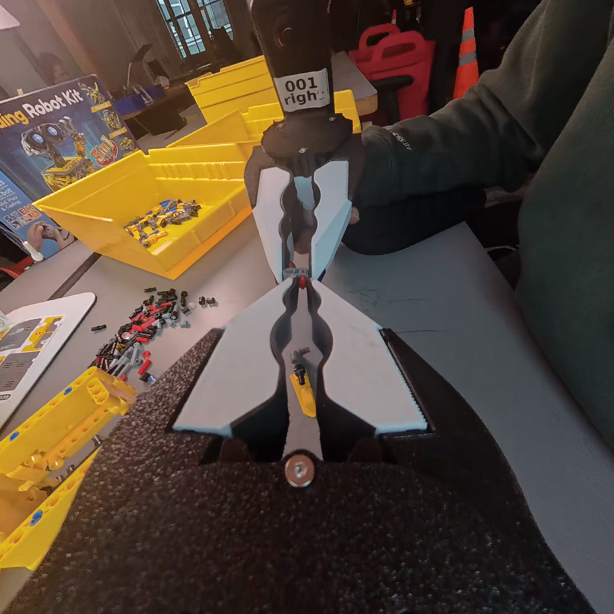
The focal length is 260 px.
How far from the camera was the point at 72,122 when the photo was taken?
1.638 feet

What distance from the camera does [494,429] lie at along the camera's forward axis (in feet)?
0.531

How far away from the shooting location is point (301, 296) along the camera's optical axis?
0.281m

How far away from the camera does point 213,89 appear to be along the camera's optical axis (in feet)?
2.004

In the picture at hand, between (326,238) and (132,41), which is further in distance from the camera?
(132,41)

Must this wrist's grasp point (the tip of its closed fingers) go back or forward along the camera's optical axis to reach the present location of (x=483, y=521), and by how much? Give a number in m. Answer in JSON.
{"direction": "back", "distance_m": 0.107}

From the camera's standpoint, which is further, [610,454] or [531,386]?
[531,386]

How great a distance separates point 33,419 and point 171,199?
51.9cm

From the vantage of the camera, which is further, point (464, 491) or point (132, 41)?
point (132, 41)

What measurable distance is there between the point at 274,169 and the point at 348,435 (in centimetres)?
19.2

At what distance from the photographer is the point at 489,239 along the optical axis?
0.288 metres

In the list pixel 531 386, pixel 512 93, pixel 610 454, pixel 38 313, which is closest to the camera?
pixel 610 454

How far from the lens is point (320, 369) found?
0.080 metres

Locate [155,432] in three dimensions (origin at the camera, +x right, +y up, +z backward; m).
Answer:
(-0.037, -0.030, -0.062)

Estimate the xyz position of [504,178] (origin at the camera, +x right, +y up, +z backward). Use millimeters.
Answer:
(240, 157, -314)

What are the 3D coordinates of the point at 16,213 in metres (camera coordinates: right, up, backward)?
(-0.523, 0.169, -0.465)

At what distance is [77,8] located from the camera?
2568 mm

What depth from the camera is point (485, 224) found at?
0.986 feet

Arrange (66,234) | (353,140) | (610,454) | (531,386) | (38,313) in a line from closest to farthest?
(610,454) < (531,386) < (353,140) < (38,313) < (66,234)

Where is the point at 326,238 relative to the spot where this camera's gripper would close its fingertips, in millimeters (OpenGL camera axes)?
(13, 29, -10)

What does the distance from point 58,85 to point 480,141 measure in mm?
713

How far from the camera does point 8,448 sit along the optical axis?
15.0cm

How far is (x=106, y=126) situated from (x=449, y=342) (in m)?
0.760

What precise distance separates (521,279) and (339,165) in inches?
6.52

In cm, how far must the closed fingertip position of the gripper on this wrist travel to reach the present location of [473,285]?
17.7

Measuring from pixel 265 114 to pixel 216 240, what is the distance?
348 millimetres

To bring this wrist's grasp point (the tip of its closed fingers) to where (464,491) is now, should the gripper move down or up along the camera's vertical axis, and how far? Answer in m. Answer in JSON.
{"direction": "down", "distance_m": 0.052}
